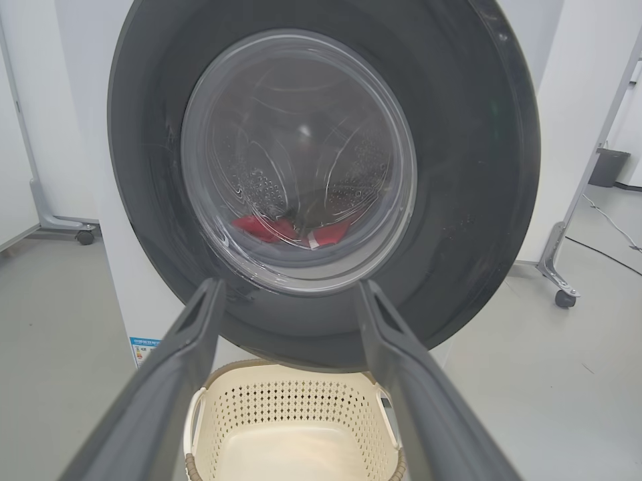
Operator: Can you estimate how far the clothes @ [269, 228] is from point [218, 196] in cm?
Robot: 9.8
Operator: Of the clothes @ [269, 228] and point [47, 176], is the latter farther from the camera? Return a boolean.
Robot: True
Operator: Find the depth of point [154, 115]. Use cm.
Robot: 41.2
